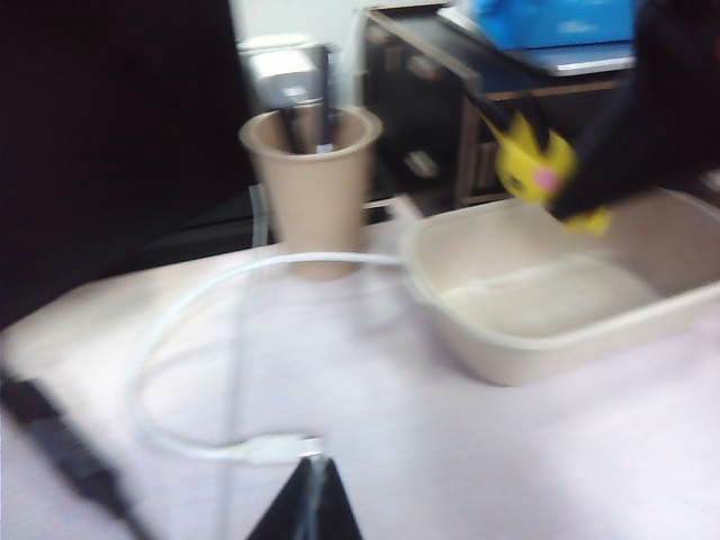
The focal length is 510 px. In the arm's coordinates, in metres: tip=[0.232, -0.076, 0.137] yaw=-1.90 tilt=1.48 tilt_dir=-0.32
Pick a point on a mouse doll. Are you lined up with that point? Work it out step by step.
Mouse doll: at (529, 168)
Spot straight below the gripper: below the picture
Error right in the picture ≈ 0.074 m
Error up in the picture ≈ 0.143 m
Picture right, in the arm's axes = (cos(yaw), sin(yaw)) = (cos(-1.90), sin(-1.90)) = (-0.323, -0.946)
Picture up, in the arm's axes = (-sin(yaw), cos(yaw)) = (0.946, -0.323)
Move = error right × picture right + error up × picture up = 0.074 × (-0.323, -0.946) + 0.143 × (0.946, -0.323) = (0.111, -0.116) m
Target = tip + move = (0.232, -0.076) + (0.111, -0.116) = (0.343, -0.192) m
Distance to move = √(0.111² + (-0.116)²) = 0.161 m
Lined up (within 0.02 m)? 0.161 ≥ 0.02, so no
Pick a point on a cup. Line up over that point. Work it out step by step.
Cup: at (313, 186)
Spot straight below the gripper: below the picture
Error right in the picture ≈ -0.026 m
Error up in the picture ≈ 0.200 m
Picture right, in the arm's axes = (cos(yaw), sin(yaw)) = (cos(-1.90), sin(-1.90)) = (-0.323, -0.946)
Picture up, in the arm's axes = (-sin(yaw), cos(yaw)) = (0.946, -0.323)
Move = error right × picture right + error up × picture up = -0.026 × (-0.323, -0.946) + 0.200 × (0.946, -0.323) = (0.198, -0.040) m
Target = tip + move = (0.232, -0.076) + (0.198, -0.040) = (0.430, -0.116) m
Distance to move = √(0.198² + (-0.040)²) = 0.202 m
Lined up already (within 0.02 m)? 0.202 ≥ 0.02, so no
